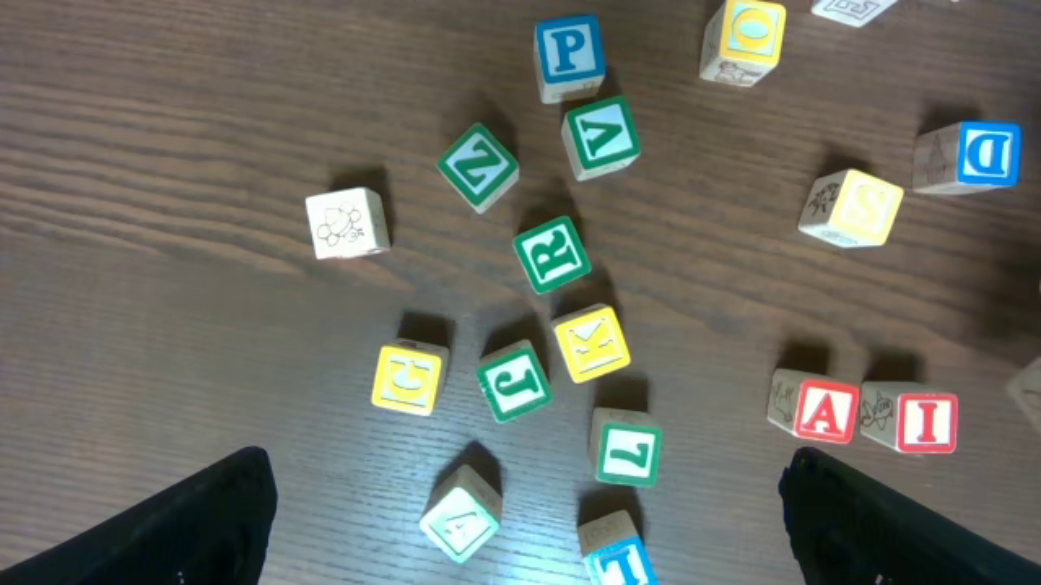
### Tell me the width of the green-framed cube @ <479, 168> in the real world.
around 3.3 cm

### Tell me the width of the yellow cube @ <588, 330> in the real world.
around 3.0 cm

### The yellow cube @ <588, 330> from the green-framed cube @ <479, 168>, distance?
around 9.4 cm

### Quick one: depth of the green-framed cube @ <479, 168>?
around 25.2 cm

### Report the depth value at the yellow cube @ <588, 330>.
around 25.6 cm

